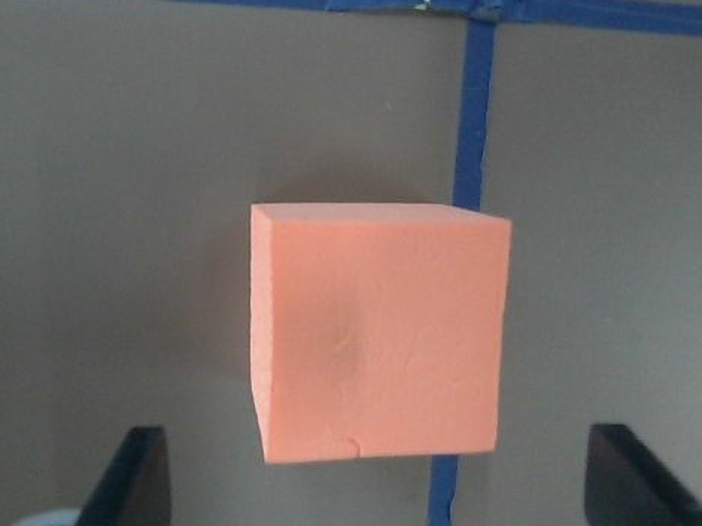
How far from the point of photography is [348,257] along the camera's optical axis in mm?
169

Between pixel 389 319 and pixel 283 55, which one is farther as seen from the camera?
pixel 283 55

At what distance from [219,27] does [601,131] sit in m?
0.131

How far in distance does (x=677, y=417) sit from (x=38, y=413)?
0.229 m

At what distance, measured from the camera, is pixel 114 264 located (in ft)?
0.713

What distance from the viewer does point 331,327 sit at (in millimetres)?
171

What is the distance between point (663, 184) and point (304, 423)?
0.516ft

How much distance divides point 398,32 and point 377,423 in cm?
12.3

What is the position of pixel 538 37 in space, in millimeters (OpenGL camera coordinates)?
(61, 73, -231)

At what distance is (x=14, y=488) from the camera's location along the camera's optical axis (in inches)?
8.79

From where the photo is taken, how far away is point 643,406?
0.262 m

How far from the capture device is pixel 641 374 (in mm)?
260

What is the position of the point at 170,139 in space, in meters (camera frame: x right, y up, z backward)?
(-0.056, 0.038, -0.214)

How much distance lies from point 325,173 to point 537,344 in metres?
0.097

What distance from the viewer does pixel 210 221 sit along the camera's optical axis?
0.221m

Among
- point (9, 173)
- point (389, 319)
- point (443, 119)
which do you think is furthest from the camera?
point (443, 119)

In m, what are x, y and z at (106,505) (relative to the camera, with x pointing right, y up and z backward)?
(-0.040, -0.040, -0.113)

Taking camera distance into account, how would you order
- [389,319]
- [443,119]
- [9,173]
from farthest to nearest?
[443,119] > [9,173] > [389,319]

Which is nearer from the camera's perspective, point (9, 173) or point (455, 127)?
point (9, 173)

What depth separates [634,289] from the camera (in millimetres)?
253

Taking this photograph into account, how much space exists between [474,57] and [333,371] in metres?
0.117

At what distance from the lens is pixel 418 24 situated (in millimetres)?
223

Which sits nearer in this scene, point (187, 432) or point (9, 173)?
point (9, 173)
